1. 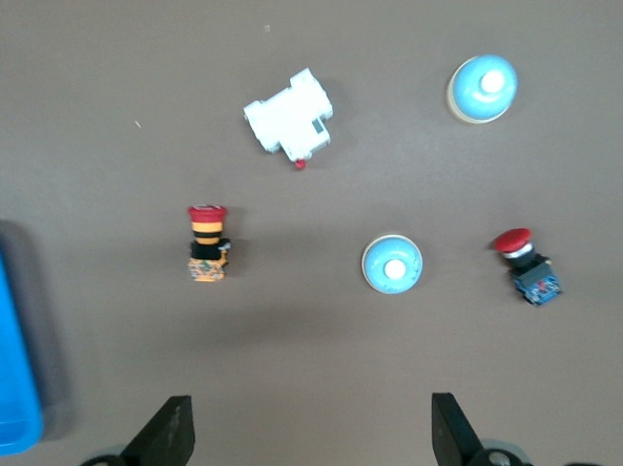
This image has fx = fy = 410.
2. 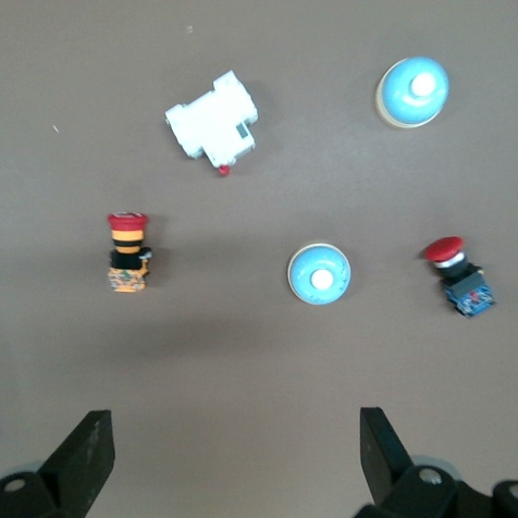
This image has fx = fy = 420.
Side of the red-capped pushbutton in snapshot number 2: right.
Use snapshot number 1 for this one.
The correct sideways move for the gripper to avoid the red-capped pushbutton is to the left.
